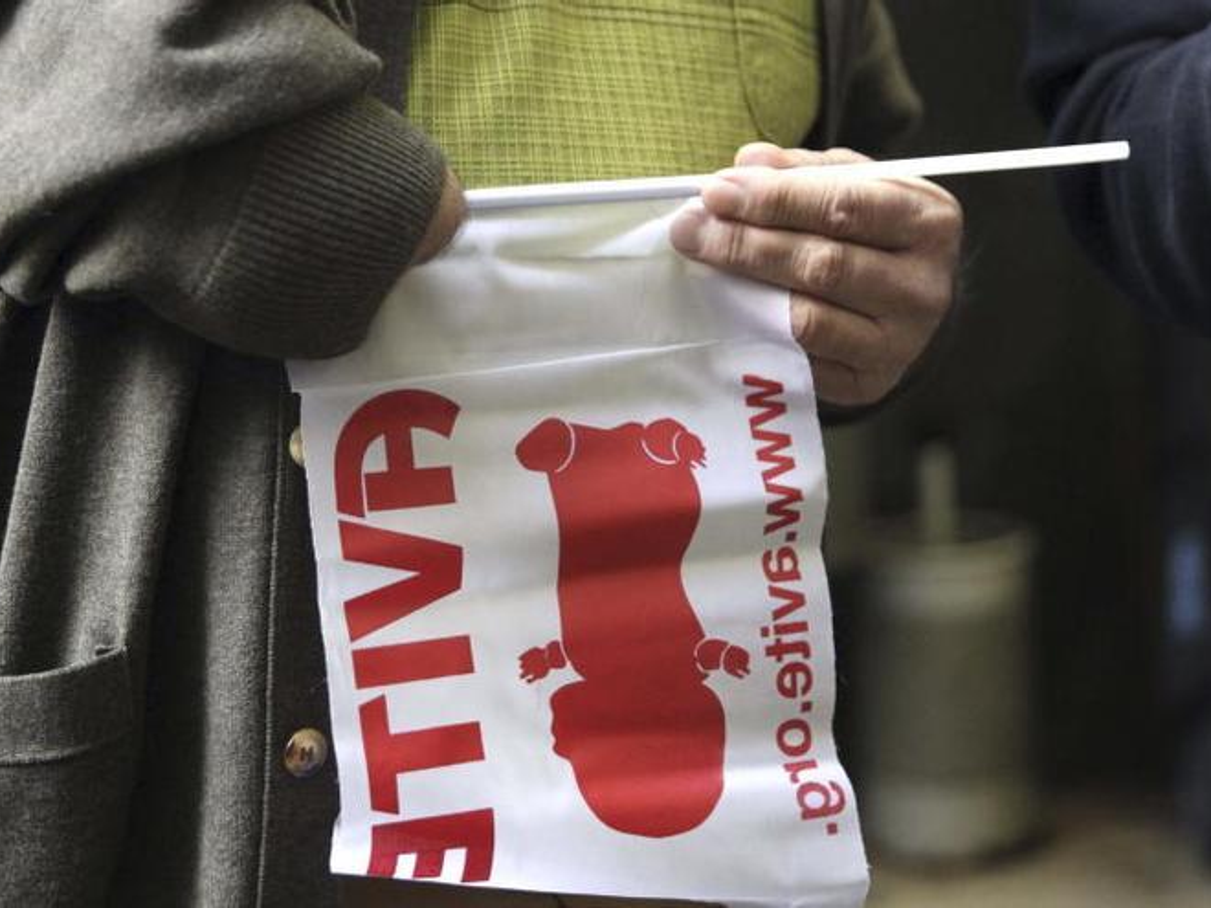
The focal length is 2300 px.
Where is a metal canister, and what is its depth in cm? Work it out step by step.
Location: (947, 688)
Opposite edges: (944, 861), (955, 516)
Span in pixels = sqrt((955 - 944)^2 + (861 - 516)^2) = 345 px
Actual span ≈ 33.1 cm
Depth = focal length * actual span / span in pixels = 2300 * 33.1 / 345 = 220.7 cm
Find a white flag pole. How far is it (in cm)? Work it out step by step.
Location: (837, 169)
Opposite edges: (468, 202), (1129, 153)
Span in pixels = sqrt((1129 - 468)^2 + (202 - 153)^2) = 663 px
Actual span ≈ 28.7 cm
Depth = focal length * actual span / span in pixels = 2300 * 28.7 / 663 = 99.6 cm
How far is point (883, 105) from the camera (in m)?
1.254
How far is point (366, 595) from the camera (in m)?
0.999
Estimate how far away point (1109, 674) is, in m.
2.419
